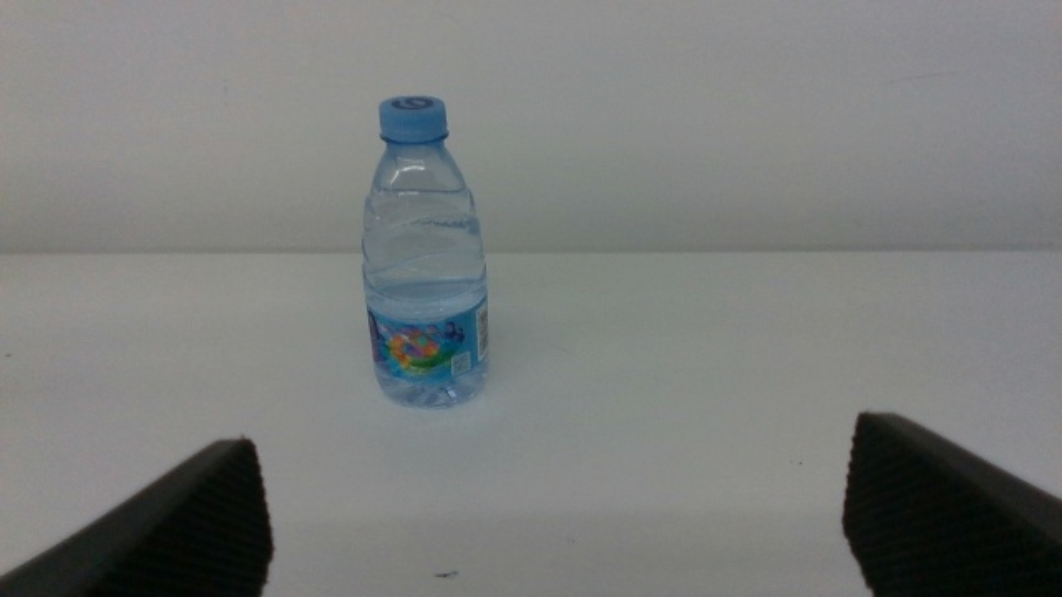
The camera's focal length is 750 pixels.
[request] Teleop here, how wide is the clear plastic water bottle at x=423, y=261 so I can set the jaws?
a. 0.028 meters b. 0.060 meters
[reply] b
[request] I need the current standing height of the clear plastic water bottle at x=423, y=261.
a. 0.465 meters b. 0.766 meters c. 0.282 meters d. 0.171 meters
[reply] d
